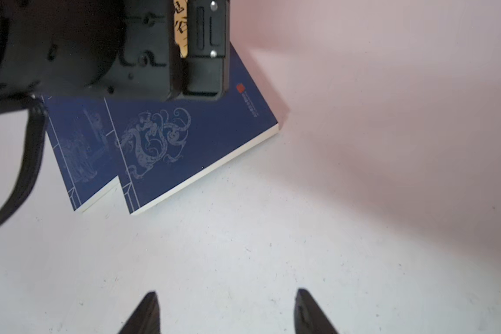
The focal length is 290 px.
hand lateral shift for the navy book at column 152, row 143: Left: 2.6 in.
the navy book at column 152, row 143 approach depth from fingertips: 6.0 in.
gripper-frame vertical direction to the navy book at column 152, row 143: Down.
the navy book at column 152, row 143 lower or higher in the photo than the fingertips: Higher.
